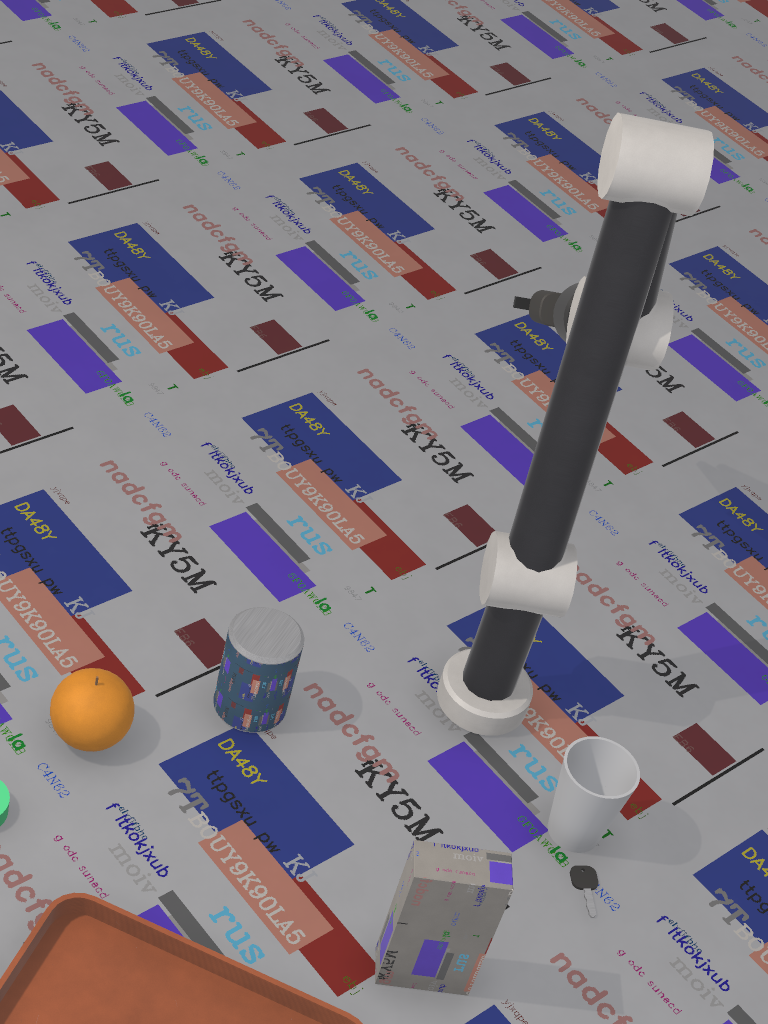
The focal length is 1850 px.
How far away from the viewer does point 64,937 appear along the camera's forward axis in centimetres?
161.0

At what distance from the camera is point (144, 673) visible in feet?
6.077

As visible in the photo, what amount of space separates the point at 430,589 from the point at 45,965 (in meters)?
0.634

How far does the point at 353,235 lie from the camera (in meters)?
2.491

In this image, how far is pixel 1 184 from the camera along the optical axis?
2410 millimetres

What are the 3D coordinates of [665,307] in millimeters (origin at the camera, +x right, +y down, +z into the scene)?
(250, -182, 1642)

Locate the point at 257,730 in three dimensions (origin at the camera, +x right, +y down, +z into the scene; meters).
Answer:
(-0.125, 0.215, 1.819)

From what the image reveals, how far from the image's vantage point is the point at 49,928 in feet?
5.293

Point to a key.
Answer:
(585, 884)

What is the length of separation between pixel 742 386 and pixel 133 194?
33.23 inches

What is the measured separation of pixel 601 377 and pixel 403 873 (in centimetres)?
46.8

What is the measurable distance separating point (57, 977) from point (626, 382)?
3.746ft

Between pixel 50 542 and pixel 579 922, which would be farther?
pixel 50 542

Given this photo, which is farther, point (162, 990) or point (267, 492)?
point (267, 492)

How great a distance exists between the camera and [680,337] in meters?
2.476

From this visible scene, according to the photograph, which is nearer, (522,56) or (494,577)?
(494,577)

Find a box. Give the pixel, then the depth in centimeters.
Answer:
(443, 917), 157.4 centimeters

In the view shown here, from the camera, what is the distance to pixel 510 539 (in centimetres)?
176.4

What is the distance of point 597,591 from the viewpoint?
6.817 ft
